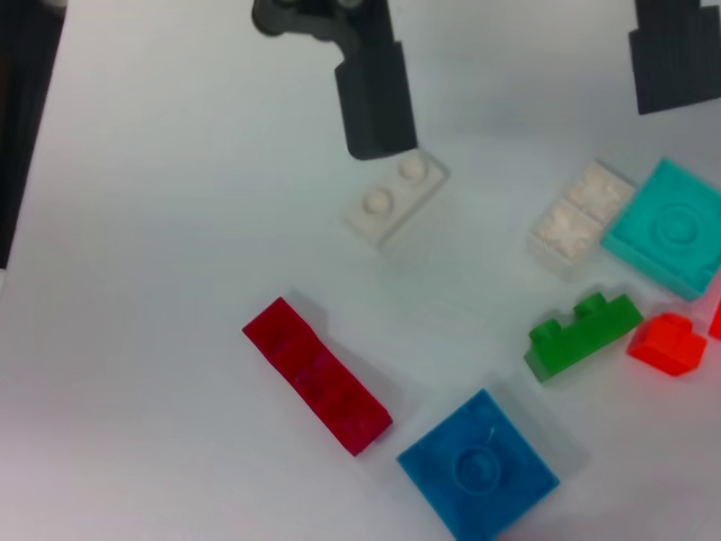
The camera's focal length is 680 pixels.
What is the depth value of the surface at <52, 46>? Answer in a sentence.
The depth is 248 millimetres.
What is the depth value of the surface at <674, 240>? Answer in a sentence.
The depth is 202 millimetres.
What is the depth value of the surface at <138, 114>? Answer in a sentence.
The depth is 233 millimetres.
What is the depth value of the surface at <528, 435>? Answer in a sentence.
The depth is 197 millimetres.
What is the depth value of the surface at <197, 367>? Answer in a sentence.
The depth is 206 millimetres.
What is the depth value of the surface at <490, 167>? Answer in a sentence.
The depth is 222 millimetres.
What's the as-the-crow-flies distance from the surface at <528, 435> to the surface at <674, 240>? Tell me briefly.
Approximately 71 millimetres.
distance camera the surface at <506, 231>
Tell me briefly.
Estimated at 215 millimetres.
